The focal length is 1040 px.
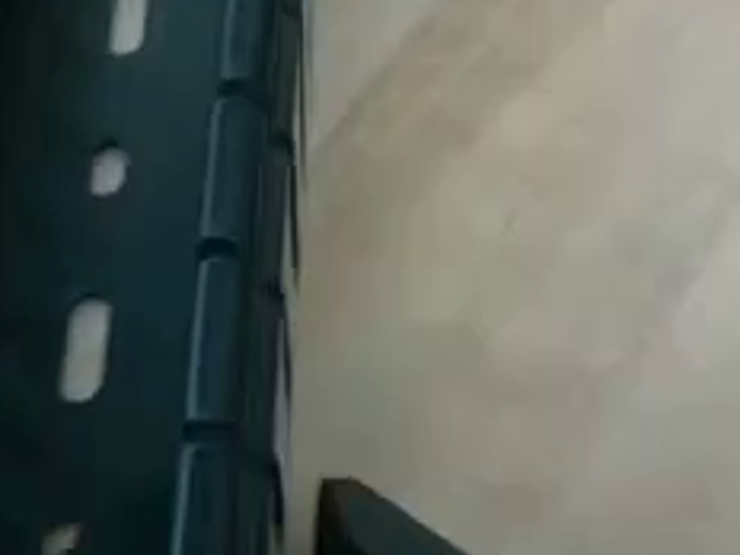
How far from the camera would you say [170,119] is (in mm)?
140

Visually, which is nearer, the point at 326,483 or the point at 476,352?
the point at 326,483

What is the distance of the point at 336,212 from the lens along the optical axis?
139 mm

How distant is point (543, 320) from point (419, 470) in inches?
0.94

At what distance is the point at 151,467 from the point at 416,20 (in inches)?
2.89

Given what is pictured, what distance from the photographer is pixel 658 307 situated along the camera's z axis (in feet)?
0.434

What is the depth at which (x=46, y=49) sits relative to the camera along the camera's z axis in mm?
145

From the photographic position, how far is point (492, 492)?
0.122 metres

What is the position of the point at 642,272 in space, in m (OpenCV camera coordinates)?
(0.032, 0.000, 0.134)

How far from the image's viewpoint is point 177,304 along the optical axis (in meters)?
0.128

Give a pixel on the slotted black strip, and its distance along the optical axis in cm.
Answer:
[52,237], 13.3 cm

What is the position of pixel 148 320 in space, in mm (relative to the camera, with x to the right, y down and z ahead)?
(-28, 5, 128)

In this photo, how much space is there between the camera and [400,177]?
0.141 m

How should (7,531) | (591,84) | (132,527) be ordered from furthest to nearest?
(591,84), (7,531), (132,527)

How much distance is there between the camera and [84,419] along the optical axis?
12.3cm

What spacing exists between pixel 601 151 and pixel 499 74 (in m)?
0.017
